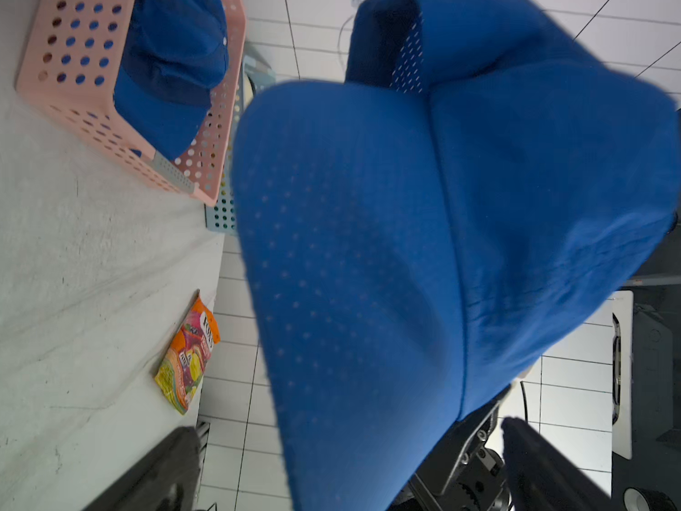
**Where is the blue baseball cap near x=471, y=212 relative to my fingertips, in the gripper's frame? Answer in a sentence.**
You'd move 39 millimeters to the right, 60 millimeters up and 23 millimeters forward.

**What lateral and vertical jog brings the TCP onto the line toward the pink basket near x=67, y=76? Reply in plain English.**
207 millimeters to the left and 102 millimeters up to line up with the pink basket near x=67, y=76.

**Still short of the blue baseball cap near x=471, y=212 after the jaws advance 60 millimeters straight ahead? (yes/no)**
no

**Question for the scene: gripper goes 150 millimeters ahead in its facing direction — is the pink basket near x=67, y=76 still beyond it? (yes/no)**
yes

